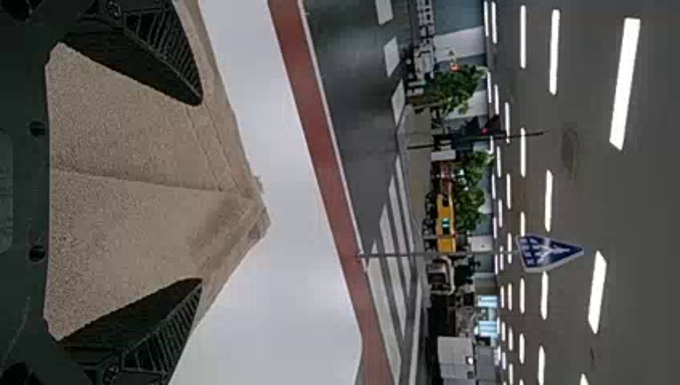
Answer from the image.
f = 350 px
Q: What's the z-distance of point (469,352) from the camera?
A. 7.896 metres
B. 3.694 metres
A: A
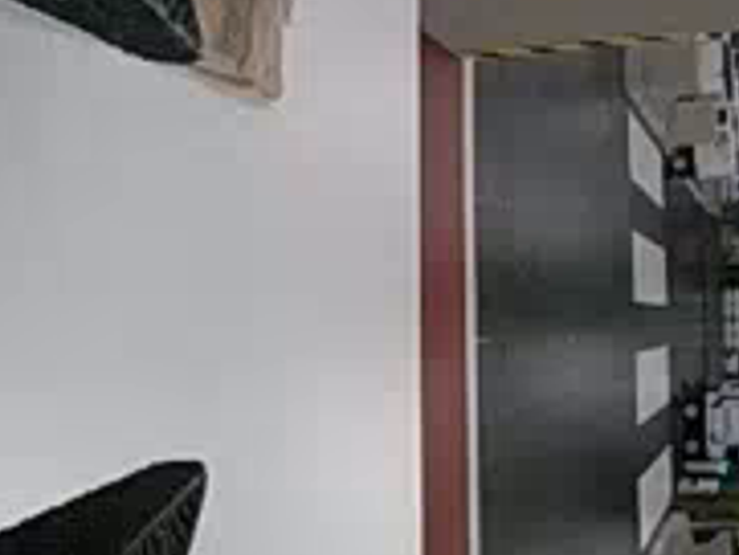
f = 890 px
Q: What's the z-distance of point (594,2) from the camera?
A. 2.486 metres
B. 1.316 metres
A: A
